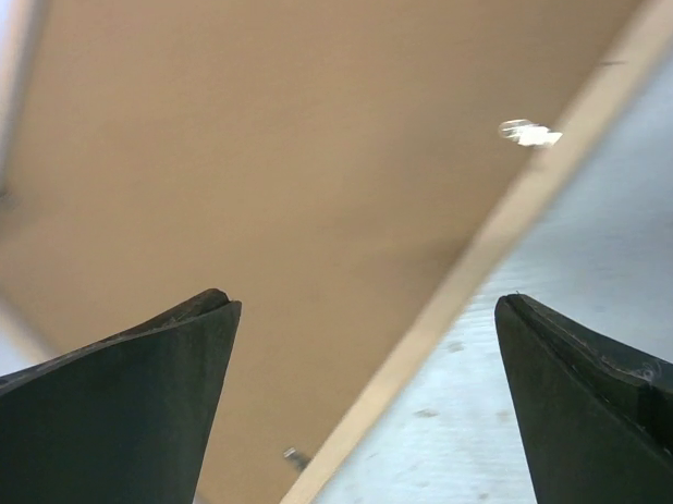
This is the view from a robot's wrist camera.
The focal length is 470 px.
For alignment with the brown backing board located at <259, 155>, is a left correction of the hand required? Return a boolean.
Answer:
True
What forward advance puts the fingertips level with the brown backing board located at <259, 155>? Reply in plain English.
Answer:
Depth-wise, along the approach, the brown backing board located at <259, 155> lies in front of the fingers by 13 centimeters.
